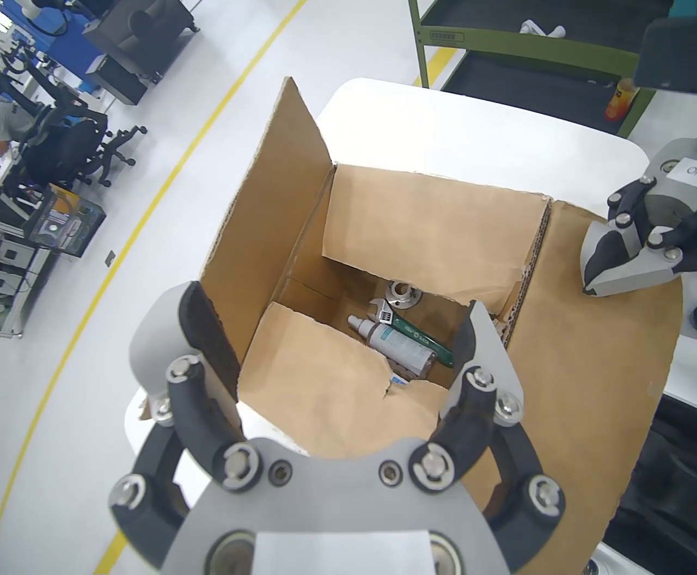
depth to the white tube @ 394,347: 36.1 cm
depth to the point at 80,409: 163.6 cm
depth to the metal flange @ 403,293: 39.8 cm
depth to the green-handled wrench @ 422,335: 37.3 cm
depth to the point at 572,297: 20.7 cm
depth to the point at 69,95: 181.6 cm
